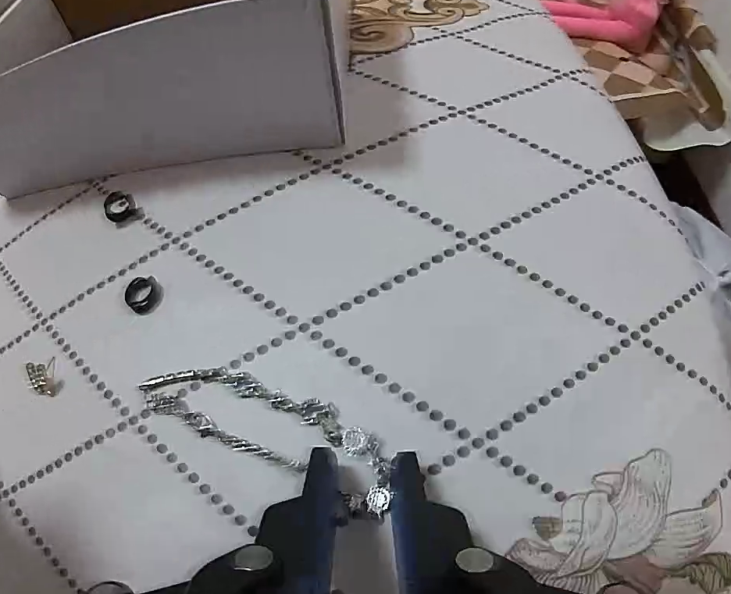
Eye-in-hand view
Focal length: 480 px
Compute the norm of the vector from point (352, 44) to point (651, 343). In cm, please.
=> 19.5 centimetres
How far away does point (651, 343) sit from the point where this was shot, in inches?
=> 5.4 inches
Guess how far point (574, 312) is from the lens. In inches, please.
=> 5.7 inches
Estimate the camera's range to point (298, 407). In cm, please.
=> 13.7 centimetres
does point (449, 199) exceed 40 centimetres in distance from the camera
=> Nope
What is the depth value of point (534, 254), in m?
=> 0.157 metres
